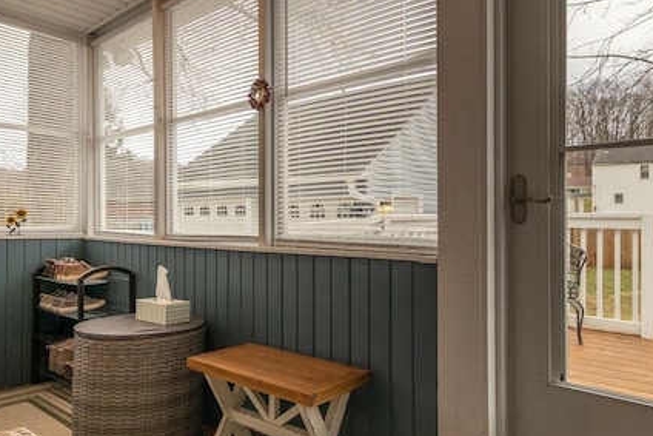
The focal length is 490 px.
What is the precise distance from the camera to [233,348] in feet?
7.34

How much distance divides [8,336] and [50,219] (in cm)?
88

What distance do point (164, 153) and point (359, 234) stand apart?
1.63m

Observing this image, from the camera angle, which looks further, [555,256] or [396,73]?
[396,73]

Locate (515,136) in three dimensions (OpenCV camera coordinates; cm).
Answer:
(66, -28, 172)

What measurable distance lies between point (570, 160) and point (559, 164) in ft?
0.11

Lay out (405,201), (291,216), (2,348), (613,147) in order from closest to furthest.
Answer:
(613,147) < (405,201) < (291,216) < (2,348)

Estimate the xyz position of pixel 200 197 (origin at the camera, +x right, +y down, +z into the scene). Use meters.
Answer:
(-0.74, -0.11, 2.94)

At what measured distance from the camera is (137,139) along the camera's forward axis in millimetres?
3461

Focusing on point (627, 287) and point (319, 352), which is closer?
point (627, 287)

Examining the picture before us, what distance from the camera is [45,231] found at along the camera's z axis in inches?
144

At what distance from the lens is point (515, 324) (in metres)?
1.70

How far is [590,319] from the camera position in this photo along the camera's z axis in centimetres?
162

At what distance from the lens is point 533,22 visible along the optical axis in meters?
1.69

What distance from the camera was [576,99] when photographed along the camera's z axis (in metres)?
1.63

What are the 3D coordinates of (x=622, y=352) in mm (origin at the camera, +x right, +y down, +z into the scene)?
(964, 436, 1552)

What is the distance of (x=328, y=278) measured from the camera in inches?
83.4

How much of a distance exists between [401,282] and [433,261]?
0.54 ft

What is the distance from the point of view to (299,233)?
7.85 feet

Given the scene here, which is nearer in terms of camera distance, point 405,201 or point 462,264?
point 462,264

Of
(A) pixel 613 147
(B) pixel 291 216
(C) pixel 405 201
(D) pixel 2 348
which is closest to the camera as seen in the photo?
(A) pixel 613 147

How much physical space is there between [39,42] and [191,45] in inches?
58.0

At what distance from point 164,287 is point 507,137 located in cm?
182
